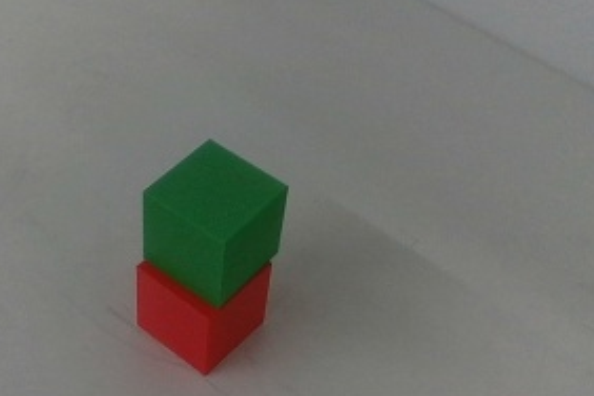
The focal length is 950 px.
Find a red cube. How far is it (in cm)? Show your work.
Location: (201, 329)
Edge pixels: (137, 317), (261, 319)
Size in pixels = √((261 − 137)² + (319 − 317)²) = 124 px
True size ≈ 6.6 cm
Distance = focal length × true size ÷ size in pixels = 950 × 6.6 ÷ 124 = 50.6 cm
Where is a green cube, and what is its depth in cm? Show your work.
Location: (215, 199)
Edge pixels: (172, 277), (250, 165)
Size in pixels = √((250 − 172)² + (277 − 165)²) = 136 px
True size ≈ 6.7 cm
Distance = focal length × true size ÷ size in pixels = 950 × 6.7 ÷ 136 = 46.8 cm
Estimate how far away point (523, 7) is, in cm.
69.0
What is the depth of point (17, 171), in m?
0.585
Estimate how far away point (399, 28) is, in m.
0.714
